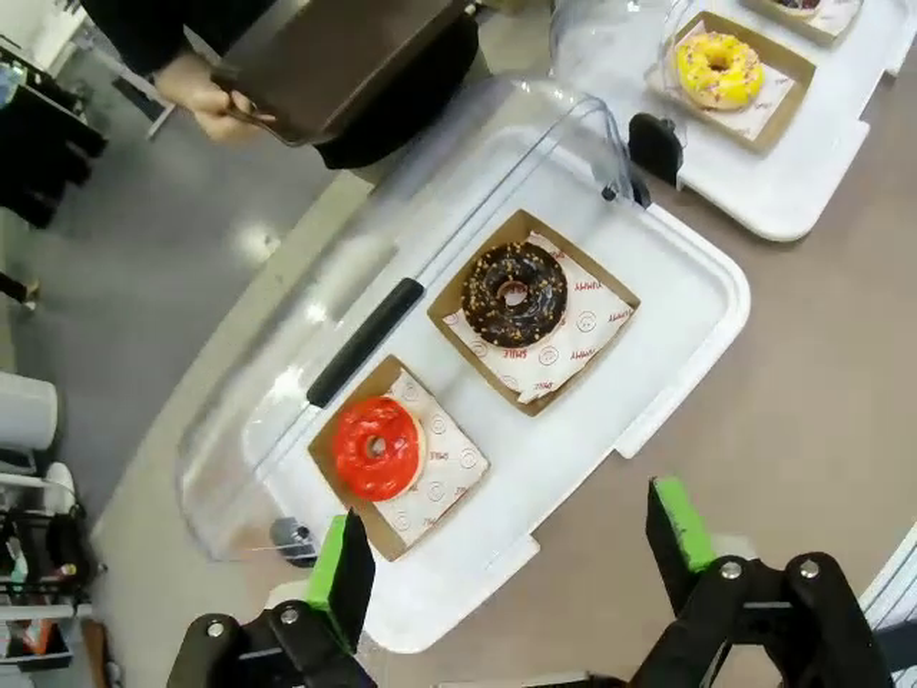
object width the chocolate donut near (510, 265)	9 centimeters
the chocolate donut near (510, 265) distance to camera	44 centimeters
